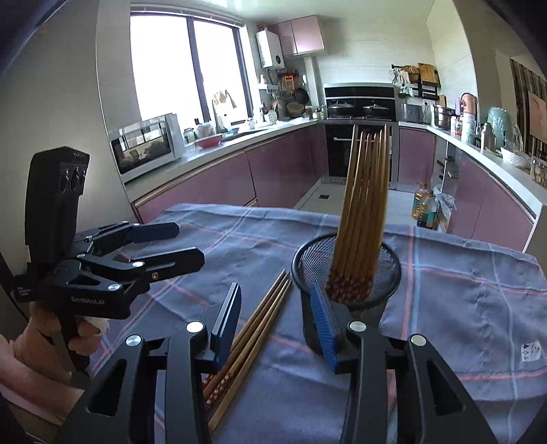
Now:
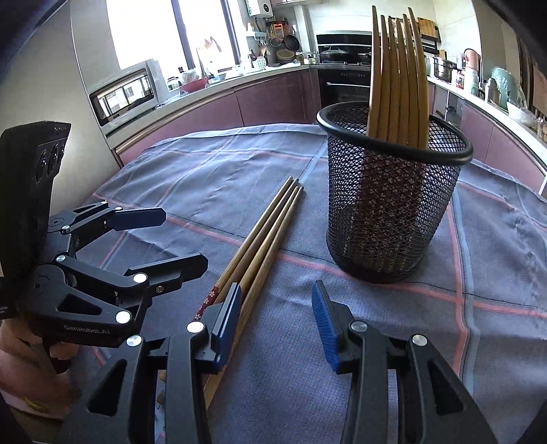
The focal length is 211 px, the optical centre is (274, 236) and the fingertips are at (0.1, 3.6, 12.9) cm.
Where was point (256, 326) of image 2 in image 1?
[250, 381]
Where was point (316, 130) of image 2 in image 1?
[310, 220]
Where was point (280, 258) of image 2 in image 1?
[269, 338]
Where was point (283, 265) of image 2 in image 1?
[271, 343]
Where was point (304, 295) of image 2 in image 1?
[283, 363]
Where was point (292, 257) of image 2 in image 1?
[277, 337]
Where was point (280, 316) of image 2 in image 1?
[267, 375]
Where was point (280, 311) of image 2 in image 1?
[267, 372]
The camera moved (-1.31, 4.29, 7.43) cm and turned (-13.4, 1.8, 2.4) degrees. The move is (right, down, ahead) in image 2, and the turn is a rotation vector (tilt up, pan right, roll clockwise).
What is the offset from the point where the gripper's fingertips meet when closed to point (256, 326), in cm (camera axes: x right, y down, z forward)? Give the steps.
Match in image 1: (250, 381)
Lens distortion: too large to triangulate
Depth by eye ≈ 12.3 cm
Right of the camera ≈ -1.2 cm
Down from the camera ≈ 5.7 cm
Offset = (right, down, depth) − fingertips = (-1.2, 5.7, 12.3) − (0.1, 3.6, 12.9) = (-1.3, 2.1, -0.6) cm
Between the fingers? no
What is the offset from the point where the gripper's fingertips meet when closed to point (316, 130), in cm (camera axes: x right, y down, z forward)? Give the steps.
Match in image 1: (310, 220)
Lens distortion: too large to triangulate
Depth by eye ≈ 29.1 cm
Right of the camera ≈ 6.4 cm
Down from the camera ≈ -16.2 cm
Offset = (right, down, depth) − fingertips = (6.4, -16.2, 29.1) − (0.1, 3.6, 12.9) = (6.3, -19.8, 16.2) cm
Between the fingers? no
